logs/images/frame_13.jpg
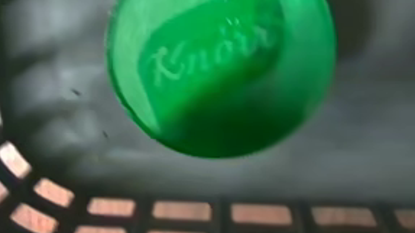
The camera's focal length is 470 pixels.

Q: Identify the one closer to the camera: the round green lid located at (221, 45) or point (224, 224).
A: round green lid located at (221, 45)
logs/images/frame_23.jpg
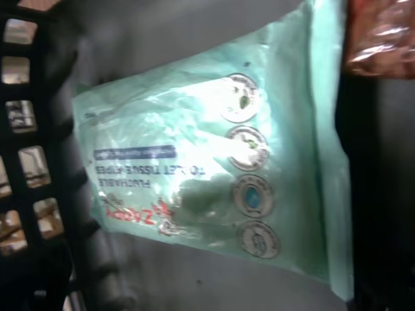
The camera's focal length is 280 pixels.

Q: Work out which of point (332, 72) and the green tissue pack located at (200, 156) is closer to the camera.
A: point (332, 72)
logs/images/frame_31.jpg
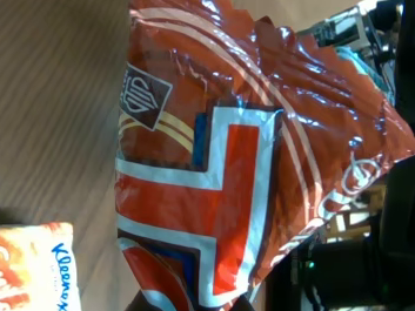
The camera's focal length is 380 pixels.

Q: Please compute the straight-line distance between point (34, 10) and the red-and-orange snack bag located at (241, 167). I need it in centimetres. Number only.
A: 21.2
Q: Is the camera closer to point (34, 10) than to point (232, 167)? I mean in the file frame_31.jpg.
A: No.
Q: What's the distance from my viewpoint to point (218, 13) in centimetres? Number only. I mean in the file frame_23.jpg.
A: 10.0
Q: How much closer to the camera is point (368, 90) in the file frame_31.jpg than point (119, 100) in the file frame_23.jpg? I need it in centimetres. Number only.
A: 3.8
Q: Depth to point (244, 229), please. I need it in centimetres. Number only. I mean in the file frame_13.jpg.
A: 20.7
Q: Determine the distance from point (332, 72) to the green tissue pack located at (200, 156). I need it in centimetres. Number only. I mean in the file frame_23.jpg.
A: 4.7
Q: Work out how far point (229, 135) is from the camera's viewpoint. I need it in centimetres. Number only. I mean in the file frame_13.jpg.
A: 14.5
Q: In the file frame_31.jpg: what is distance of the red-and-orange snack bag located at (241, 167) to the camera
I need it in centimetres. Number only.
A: 6.8
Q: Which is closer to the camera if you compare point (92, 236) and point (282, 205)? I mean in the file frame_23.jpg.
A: point (282, 205)
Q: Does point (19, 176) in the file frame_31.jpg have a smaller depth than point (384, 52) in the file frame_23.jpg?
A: No.
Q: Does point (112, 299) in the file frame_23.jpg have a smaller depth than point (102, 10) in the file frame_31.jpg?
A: Yes.
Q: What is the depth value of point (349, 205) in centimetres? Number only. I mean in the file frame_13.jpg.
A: 22.5
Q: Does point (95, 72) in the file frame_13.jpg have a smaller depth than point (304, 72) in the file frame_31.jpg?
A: No.
